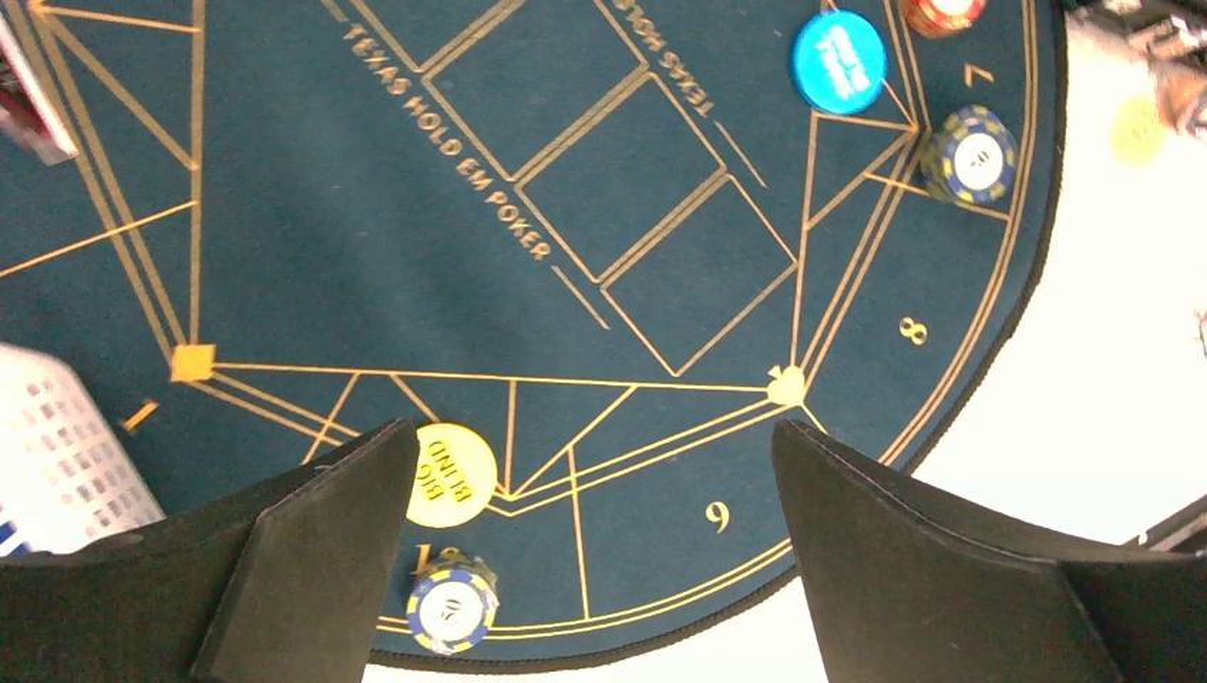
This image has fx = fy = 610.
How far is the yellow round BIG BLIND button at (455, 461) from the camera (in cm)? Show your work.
Real span ≈ 4.9 cm
Edges: (448, 526), (460, 426)
Apparent span = sqrt((460 - 448)^2 + (526 - 426)^2) = 101 px
Depth = focal length * real span / apparent span = 610 * 4.9 / 101 = 29.6 cm
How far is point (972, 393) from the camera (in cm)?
35.0
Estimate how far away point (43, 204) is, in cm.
25.5
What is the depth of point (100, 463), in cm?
23.7
